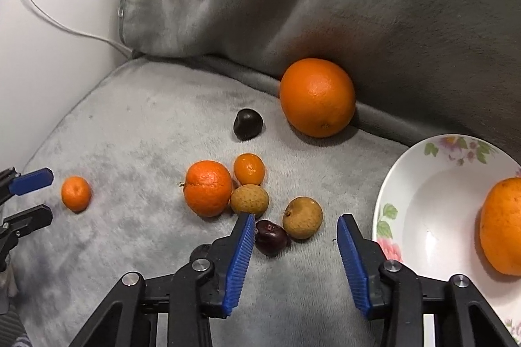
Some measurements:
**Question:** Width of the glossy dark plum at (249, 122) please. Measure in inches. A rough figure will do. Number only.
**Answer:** 1

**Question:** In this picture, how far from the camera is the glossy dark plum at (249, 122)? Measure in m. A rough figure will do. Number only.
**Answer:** 0.21

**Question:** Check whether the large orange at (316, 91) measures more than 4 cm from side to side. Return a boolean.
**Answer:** True

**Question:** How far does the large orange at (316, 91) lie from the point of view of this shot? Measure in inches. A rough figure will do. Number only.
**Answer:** 7

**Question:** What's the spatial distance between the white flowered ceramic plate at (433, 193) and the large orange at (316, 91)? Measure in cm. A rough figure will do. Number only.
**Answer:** 12

